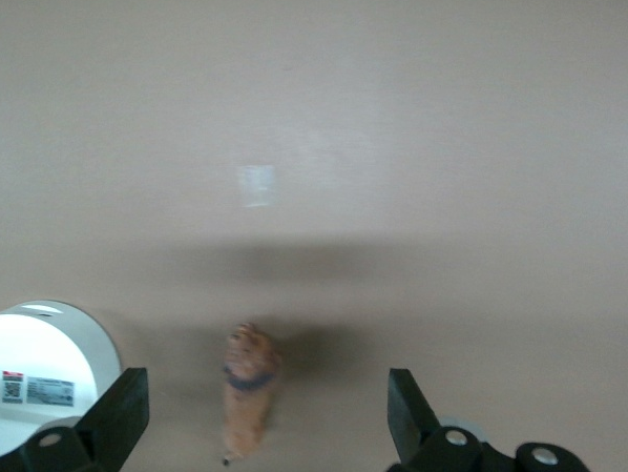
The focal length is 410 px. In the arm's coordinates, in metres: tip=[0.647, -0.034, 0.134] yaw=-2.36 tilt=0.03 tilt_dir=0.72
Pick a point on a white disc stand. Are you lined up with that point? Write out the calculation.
White disc stand: pixel (30, 372)
Going straight down, the gripper lands at: (288, 290)
Error right in the picture ≈ -0.181 m
Error up in the picture ≈ -0.049 m
Picture right, in the arm's axes = (cos(yaw), sin(yaw)) = (cos(-2.36), sin(-2.36)) = (-0.710, -0.704)
Picture up, in the arm's axes = (-sin(yaw), cos(yaw)) = (0.704, -0.710)
Move = error right × picture right + error up × picture up = -0.181 × (-0.710, -0.704) + (-0.049) × (0.704, -0.710) = (0.094, 0.162) m
New position = tip + move = (0.647, -0.034) + (0.094, 0.162) = (0.741, 0.128) m
Length of the move = √(0.094² + 0.162²) = 0.187 m
Lined up (within 0.02 m)? 0.187 ≥ 0.02, so no
